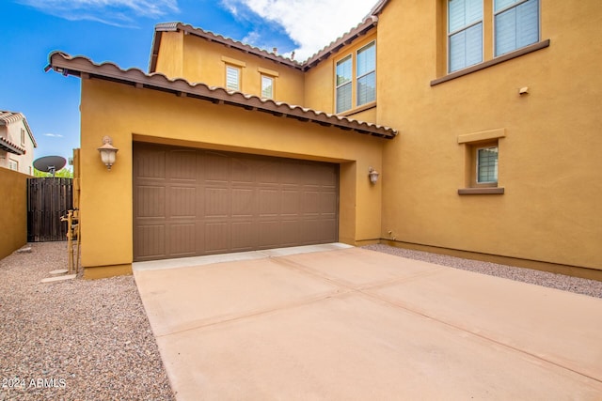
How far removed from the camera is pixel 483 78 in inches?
247

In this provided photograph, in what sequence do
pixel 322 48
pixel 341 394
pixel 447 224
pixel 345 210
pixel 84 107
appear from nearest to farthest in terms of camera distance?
pixel 341 394 < pixel 84 107 < pixel 447 224 < pixel 345 210 < pixel 322 48

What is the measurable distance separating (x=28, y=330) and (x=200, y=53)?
902cm

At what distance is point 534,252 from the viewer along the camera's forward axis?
5.51 m

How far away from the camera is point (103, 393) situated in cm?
201

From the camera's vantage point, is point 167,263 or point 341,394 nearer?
point 341,394

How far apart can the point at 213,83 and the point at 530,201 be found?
9350mm

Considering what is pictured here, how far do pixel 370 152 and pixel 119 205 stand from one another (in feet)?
20.2

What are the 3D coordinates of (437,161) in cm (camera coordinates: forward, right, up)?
(703, 333, 96)

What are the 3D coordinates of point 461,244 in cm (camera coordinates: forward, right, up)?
(661, 367, -101)

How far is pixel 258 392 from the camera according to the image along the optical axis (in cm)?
203

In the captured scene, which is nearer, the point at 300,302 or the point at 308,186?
the point at 300,302

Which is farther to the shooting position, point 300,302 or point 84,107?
point 84,107

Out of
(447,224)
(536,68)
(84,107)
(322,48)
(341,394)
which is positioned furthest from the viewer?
(322,48)

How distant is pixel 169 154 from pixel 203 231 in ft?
5.84

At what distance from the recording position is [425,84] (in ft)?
24.0

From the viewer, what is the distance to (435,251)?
714 centimetres

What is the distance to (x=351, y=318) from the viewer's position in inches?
129

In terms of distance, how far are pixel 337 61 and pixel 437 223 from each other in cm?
672

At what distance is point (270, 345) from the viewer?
267 cm

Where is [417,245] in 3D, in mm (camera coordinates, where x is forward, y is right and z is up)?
(7516, 3026, -1176)

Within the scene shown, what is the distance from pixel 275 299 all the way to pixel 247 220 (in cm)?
333

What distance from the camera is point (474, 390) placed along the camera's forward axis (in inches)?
81.7
